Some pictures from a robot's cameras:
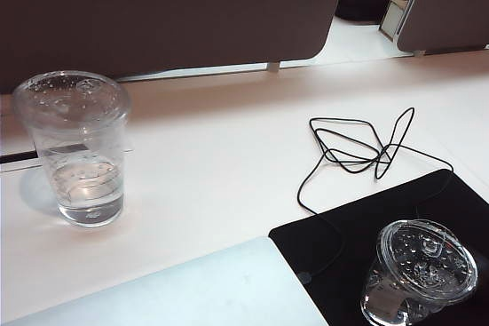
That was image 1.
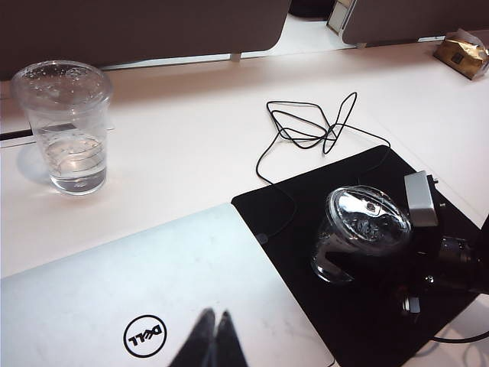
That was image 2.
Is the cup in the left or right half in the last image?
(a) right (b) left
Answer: b
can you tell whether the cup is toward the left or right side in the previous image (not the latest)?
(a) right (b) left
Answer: b
